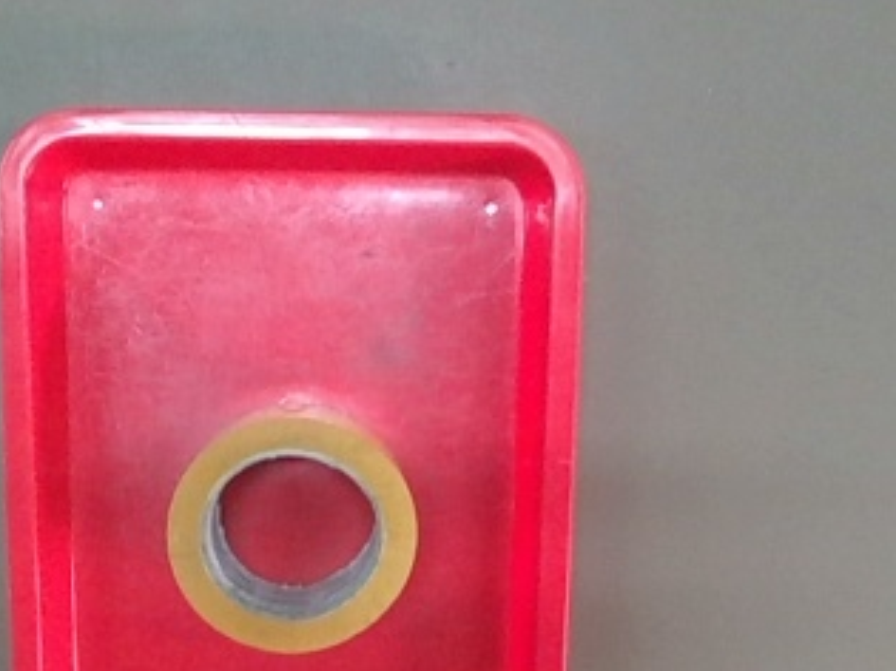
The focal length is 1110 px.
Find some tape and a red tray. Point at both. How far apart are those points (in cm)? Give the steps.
Tape: pixel (271, 615), depth: about 50.7 cm
Red tray: pixel (288, 331), depth: about 53.0 cm
Gap in the image plane: about 13.3 cm
Depth gap = 53.0 - 50.7 = 2.3 cm
Straight-line distance = sqrt(gap in the image plane^2 + depth gap^2) = sqrt(13.3^2 + 2.3^2) = 13.5 cm
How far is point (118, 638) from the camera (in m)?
0.552
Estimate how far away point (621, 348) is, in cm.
53.5
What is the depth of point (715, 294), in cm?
53.2
